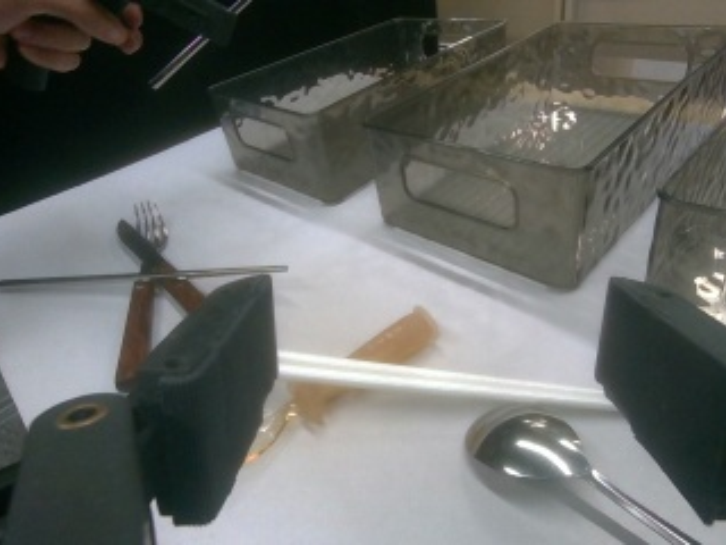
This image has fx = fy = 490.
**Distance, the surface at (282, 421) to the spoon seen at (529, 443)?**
0.112 meters

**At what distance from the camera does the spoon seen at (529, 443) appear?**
0.196 meters

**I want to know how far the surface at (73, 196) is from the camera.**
0.503 meters

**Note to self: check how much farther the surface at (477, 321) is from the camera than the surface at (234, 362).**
0.190 meters

